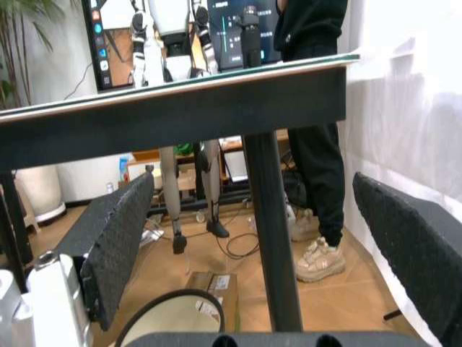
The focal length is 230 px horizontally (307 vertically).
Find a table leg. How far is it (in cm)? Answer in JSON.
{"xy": [260, 147], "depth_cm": 30.8}
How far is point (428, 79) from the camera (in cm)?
85.0
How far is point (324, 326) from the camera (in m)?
0.990
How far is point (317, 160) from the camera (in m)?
1.209
